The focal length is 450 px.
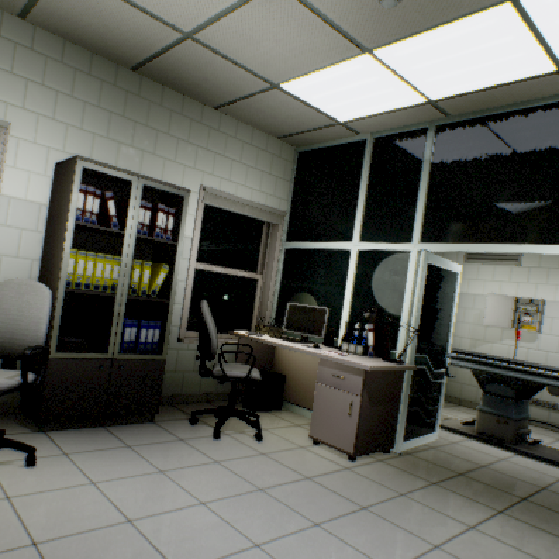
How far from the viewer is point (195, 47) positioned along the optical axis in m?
3.73

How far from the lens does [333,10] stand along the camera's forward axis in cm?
311

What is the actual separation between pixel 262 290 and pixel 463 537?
3.55 m

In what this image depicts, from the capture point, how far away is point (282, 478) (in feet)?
11.0

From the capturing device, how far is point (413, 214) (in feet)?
15.5

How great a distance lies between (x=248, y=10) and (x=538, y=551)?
158 inches

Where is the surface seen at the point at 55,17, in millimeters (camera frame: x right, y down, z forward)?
(-1794, -2089, 3472)

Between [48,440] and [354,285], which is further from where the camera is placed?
[354,285]

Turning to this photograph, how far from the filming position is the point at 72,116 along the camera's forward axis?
3.90 m

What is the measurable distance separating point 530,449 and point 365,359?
8.29 ft

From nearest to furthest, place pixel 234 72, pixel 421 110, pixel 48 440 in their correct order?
pixel 48 440
pixel 234 72
pixel 421 110

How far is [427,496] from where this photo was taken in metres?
3.51

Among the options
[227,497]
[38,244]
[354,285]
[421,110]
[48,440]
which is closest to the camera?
[227,497]

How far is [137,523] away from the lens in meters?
2.37

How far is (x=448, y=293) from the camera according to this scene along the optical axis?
5.13 m

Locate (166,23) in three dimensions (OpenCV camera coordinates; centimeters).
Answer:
(-88, -198, 344)

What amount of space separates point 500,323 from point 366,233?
3.49 metres

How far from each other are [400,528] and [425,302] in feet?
7.69

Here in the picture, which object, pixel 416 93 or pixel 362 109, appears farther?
pixel 362 109

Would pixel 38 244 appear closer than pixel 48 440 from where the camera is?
No

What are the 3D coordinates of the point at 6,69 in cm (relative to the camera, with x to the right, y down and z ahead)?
(-223, -171, 350)

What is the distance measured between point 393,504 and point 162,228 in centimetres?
298

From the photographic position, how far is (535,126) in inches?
160
